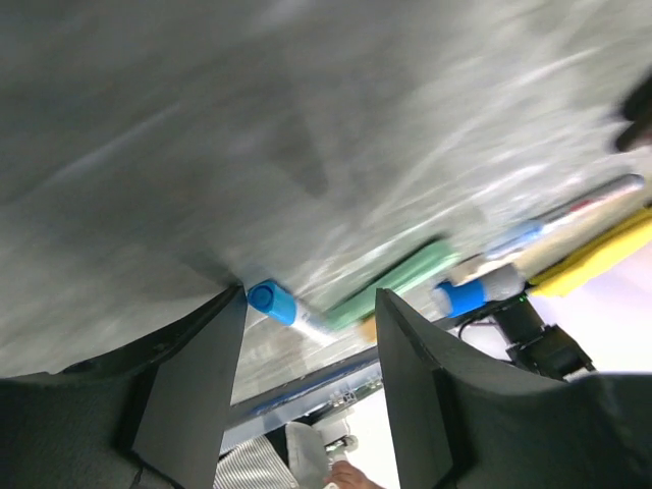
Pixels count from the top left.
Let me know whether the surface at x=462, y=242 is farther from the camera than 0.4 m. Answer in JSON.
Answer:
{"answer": false}
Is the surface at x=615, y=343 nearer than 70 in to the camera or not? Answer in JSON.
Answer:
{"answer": true}
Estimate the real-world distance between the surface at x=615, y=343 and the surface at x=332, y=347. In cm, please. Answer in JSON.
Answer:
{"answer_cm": 74.1}
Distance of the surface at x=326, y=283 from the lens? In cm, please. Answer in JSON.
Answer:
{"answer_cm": 19.1}
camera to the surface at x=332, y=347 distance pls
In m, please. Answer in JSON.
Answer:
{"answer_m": 0.349}
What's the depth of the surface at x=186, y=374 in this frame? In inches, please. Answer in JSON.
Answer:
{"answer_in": 3.5}
